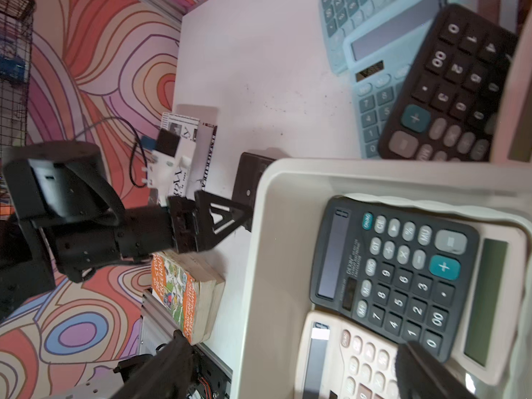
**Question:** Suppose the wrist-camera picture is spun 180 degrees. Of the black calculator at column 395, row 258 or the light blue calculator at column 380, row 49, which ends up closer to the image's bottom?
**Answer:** The light blue calculator

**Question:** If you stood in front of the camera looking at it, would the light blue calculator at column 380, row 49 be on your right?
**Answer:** No

